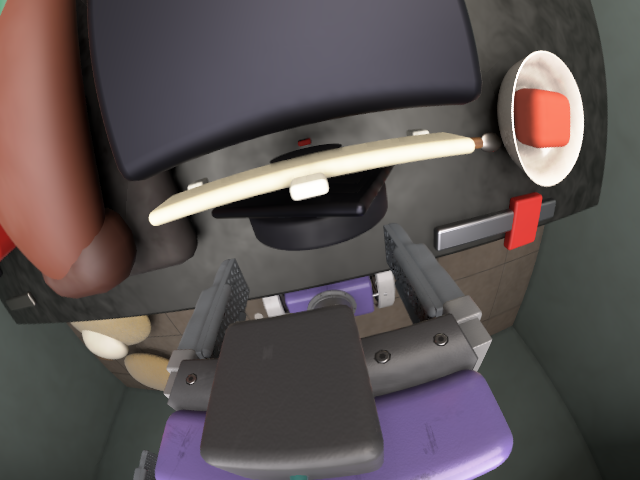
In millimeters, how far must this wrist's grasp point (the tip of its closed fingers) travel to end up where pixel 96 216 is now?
218

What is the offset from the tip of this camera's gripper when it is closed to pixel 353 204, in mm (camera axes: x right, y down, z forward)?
(20, -29, -45)

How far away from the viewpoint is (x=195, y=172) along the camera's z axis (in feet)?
0.95

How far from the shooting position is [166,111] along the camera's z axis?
0.10 meters

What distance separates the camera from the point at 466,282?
1.47 metres

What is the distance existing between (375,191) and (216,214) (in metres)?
0.10

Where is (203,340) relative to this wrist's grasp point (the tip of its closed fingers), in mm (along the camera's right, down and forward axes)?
(-46, 31, -64)

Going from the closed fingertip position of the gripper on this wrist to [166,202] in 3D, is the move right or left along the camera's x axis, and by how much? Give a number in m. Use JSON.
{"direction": "left", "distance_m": 0.072}

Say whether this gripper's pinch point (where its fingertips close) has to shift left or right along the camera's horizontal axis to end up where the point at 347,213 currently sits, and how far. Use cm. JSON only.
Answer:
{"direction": "right", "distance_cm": 1.8}

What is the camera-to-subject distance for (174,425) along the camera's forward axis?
1.92 inches

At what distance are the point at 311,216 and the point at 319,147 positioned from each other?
7.4 centimetres

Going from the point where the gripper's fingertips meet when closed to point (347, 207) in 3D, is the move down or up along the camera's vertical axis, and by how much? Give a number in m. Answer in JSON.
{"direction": "up", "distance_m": 0.028}

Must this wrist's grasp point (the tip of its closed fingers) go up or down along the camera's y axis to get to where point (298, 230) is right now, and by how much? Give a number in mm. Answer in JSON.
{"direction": "up", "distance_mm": 18}

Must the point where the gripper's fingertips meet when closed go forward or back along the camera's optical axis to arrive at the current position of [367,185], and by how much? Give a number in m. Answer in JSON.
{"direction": "back", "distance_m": 0.028}

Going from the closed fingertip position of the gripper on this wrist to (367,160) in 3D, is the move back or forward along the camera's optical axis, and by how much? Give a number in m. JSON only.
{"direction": "back", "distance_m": 0.063}

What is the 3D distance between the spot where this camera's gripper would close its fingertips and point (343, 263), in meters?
0.22

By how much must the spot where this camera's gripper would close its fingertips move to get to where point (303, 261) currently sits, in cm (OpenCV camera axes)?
(-1.9, 1.9, 20.6)

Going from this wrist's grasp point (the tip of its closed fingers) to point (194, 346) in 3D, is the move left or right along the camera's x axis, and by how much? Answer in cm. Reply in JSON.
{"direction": "left", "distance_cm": 4.8}

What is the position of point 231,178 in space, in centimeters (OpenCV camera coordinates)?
(-4.2, -2.9, 11.0)
